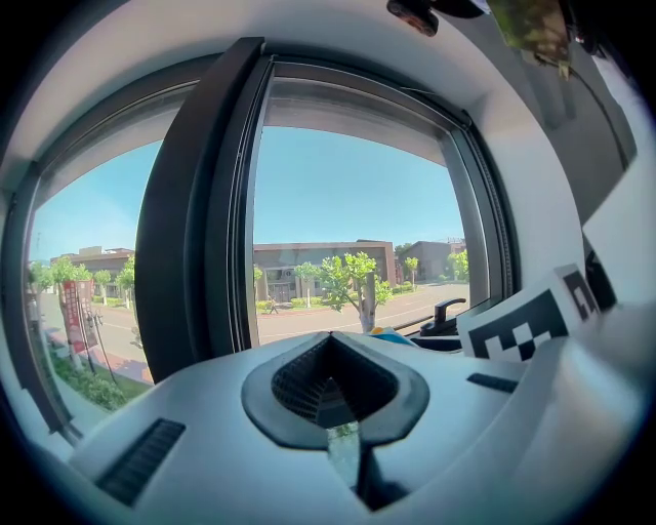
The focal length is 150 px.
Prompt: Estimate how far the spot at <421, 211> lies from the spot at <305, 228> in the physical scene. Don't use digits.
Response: Forty-nine centimetres

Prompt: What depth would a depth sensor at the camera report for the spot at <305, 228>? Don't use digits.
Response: Forty-seven centimetres

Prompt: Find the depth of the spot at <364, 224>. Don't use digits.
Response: Fifty-two centimetres

